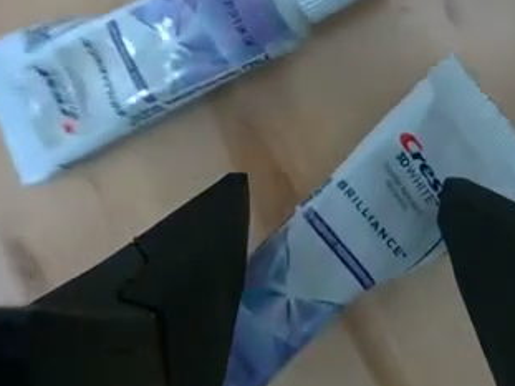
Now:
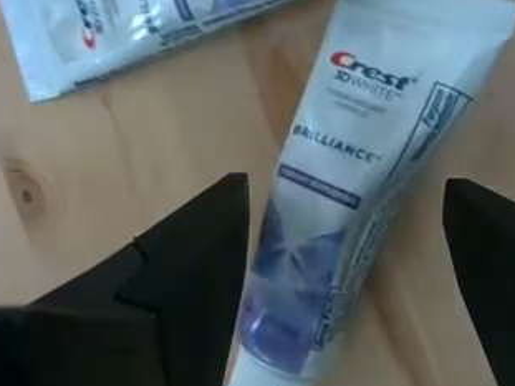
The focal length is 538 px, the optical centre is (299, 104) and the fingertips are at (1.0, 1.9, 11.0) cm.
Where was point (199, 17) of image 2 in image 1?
[161, 98]
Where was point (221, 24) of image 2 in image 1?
[182, 101]
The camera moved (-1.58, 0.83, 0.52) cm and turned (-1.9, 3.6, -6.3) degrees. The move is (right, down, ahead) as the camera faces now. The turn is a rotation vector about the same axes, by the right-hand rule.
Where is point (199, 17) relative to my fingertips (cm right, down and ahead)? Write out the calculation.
Same point in image 1: (161, 98)
Lens distortion: small
With the camera's turn undone = (161, 98) rotated by (1.9, -3.6, 6.3) degrees = (127, 63)
Shift in x = 127 - 199 = -72 px
Pixels from centre = 127 - 299 = -172 px
Depth = (focal length * move right - pixels from centre * move ahead) / shift = (538 * (-1.58) - (-172) * 0.52) / (-72) = (-850.04 - (-89.44)) / (-72) = -760.6 / (-72) = 10.6 cm
Right of the camera = (x - centre x) * depth / focal length = (199 - 299) * 10.6 / 538 = -2.0 cm
Down from the camera = (y - centre y) * depth / focal length = (17 - 104) * 10.6 / 538 = -1.7 cm
From the fingertips = (right, down, depth) - fingertips = (-2.0, -1.7, 10.6) - (1.0, 1.9, 11.0) = (-3.0, -3.6, -0.4) cm
If I closed now, would that point be between the fingertips? no
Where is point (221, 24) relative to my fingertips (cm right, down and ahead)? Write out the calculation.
Same point in image 1: (182, 101)
Lens distortion: small
With the camera's turn undone = (182, 101) rotated by (1.9, -3.6, 6.3) degrees = (148, 68)
Shift in x = 148 - 221 = -73 px
Pixels from centre = 148 - 299 = -151 px
Depth = (focal length * move right - pixels from centre * move ahead) / shift = (538 * (-1.58) - (-151) * 0.52) / (-73) = (-850.04 - (-78.52)) / (-73) = -771.52 / (-73) = 10.6 cm
Right of the camera = (x - centre x) * depth / focal length = (221 - 299) * 10.6 / 538 = -1.5 cm
Down from the camera = (y - centre y) * depth / focal length = (24 - 104) * 10.6 / 538 = -1.6 cm
From the fingertips = (right, down, depth) - fingertips = (-1.5, -1.6, 10.6) - (1.0, 1.9, 11.0) = (-2.5, -3.5, -0.4) cm
If I closed now, would that point be between the fingertips? no
